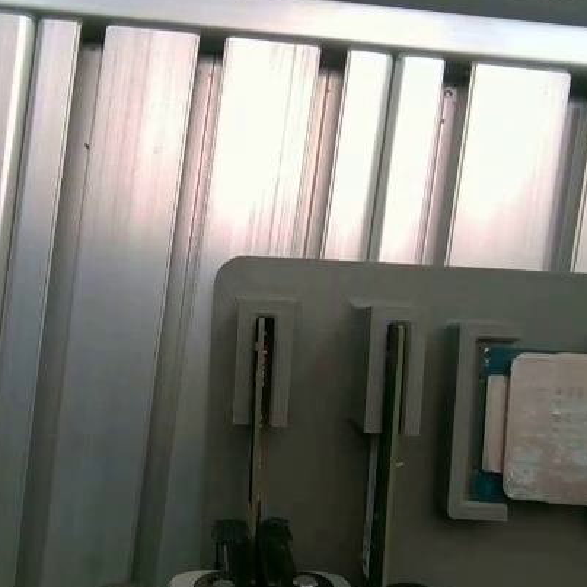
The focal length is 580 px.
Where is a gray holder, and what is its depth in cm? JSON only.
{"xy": [319, 474], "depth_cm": 17.8}
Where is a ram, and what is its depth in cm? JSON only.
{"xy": [261, 412], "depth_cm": 16.2}
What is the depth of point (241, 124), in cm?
18.7
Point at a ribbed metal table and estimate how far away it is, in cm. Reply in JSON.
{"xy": [47, 283], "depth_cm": 19.1}
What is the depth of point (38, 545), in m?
0.194
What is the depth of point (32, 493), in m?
0.193
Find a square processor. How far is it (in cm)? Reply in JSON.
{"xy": [573, 428], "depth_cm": 16.3}
